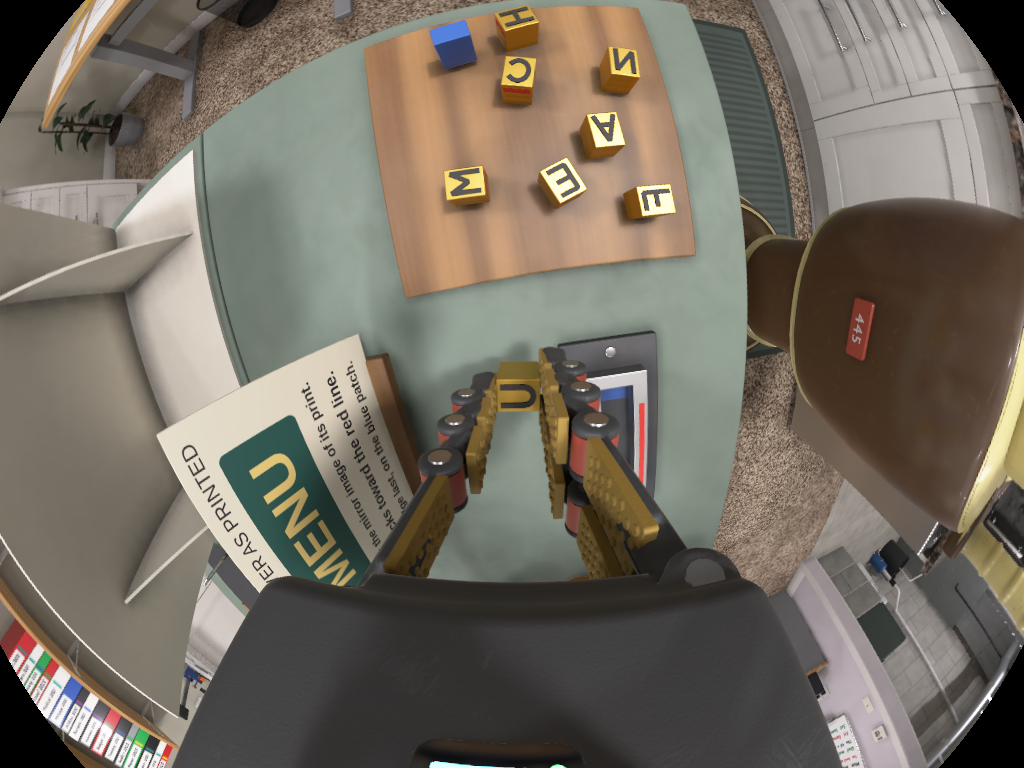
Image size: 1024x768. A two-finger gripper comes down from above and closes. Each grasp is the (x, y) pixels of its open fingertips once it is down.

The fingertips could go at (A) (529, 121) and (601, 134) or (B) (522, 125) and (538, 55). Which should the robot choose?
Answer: B

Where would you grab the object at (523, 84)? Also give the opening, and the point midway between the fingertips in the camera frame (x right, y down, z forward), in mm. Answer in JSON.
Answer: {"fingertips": [[487, 84], [552, 89]], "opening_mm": 40, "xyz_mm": [5, -183, 158]}

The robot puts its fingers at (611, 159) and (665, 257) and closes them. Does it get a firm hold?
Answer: No

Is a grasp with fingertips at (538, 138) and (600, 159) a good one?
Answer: No

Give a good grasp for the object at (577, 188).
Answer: [[530, 203], [587, 172]]

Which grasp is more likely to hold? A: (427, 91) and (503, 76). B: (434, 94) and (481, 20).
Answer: B

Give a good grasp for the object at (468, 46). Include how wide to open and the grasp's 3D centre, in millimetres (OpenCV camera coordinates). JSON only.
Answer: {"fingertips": [[422, 65], [496, 47]], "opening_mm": 48, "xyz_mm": [-34, -208, 147]}

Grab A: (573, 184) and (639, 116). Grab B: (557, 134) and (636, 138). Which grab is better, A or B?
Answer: B

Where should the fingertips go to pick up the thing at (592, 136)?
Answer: [[566, 144], [629, 137]]

